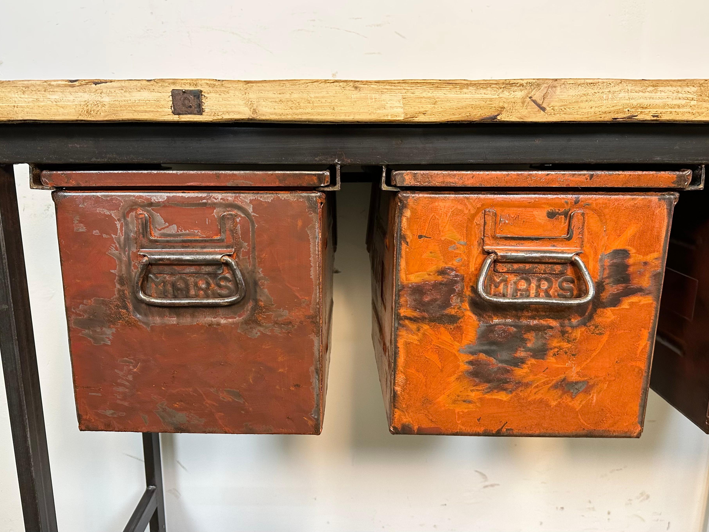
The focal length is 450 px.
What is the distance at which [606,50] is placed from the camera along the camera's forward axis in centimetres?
99

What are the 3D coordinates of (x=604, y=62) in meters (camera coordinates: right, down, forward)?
(0.56, -0.45, 0.99)

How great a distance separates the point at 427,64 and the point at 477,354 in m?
0.68

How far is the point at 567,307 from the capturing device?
0.62 metres

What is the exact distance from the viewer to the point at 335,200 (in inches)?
40.5

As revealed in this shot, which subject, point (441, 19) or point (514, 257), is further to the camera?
point (441, 19)

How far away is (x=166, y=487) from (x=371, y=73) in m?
1.18

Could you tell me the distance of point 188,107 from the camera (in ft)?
1.83

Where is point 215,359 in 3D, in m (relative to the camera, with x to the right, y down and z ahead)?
(-0.20, 0.14, 0.65)

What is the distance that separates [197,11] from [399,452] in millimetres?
1159

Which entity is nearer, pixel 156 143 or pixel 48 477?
pixel 156 143

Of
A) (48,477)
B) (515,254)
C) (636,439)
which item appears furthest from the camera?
(636,439)

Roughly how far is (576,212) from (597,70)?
60cm

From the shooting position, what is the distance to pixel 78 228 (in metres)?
0.61

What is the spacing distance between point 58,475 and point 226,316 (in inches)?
38.4

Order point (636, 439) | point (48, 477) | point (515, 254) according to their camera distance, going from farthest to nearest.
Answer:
point (636, 439) → point (48, 477) → point (515, 254)

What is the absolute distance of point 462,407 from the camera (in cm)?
65

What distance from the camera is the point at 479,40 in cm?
99

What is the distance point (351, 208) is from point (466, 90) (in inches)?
21.0

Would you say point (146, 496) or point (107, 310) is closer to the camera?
point (107, 310)

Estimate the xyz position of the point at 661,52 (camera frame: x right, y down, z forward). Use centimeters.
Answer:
(68, -47, 98)

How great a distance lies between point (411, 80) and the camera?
556mm

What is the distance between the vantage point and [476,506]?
3.89 feet
